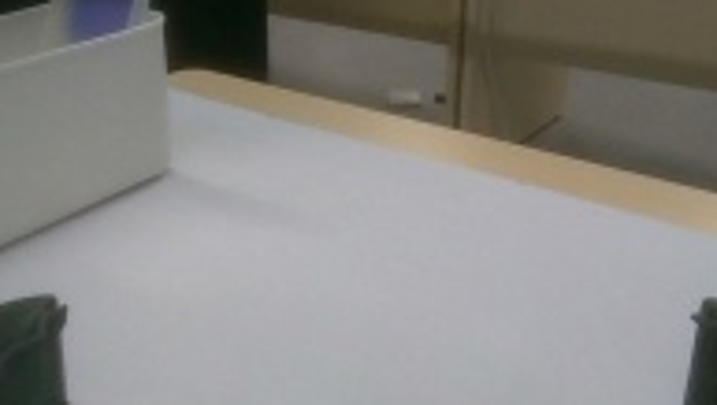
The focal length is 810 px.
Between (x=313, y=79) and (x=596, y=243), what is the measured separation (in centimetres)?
210.2

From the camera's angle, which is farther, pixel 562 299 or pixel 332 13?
pixel 332 13

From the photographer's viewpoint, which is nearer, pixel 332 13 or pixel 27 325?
pixel 27 325

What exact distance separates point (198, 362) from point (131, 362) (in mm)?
29

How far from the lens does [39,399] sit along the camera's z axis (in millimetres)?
82

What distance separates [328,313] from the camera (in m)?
0.36

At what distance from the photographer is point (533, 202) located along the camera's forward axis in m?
0.46

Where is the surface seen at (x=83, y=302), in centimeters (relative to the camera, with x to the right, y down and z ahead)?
(-13.0, 4.7, 37.1)

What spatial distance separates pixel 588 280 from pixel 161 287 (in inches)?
7.96

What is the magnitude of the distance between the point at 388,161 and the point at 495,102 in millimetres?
1573

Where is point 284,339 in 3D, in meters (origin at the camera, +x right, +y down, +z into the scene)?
(-0.032, 0.060, 0.345)

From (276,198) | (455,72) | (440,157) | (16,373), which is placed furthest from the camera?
(455,72)

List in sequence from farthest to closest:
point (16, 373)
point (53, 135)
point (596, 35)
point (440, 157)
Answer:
point (596, 35) > point (440, 157) > point (53, 135) > point (16, 373)

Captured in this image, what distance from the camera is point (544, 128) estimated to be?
7.505 ft

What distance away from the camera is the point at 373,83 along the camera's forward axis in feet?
8.18

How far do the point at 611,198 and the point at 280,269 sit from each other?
20.5cm

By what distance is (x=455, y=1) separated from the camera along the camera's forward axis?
1829 mm

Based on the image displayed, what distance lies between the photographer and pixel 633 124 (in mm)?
2309

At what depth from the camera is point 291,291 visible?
0.38 metres

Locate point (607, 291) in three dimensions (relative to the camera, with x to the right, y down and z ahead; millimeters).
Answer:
(113, 41, 374)

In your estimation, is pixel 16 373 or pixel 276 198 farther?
pixel 276 198

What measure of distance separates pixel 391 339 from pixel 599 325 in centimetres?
9.0

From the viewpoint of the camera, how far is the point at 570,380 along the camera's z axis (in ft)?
1.05
